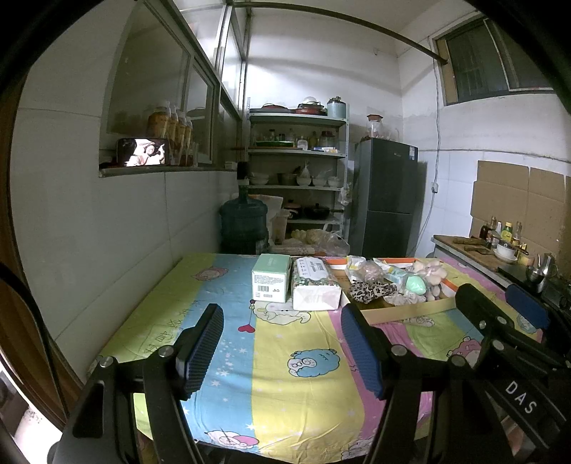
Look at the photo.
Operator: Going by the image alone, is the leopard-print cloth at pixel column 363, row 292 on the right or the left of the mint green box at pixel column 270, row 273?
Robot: right
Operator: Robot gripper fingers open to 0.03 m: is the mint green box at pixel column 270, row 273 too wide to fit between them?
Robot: Yes.
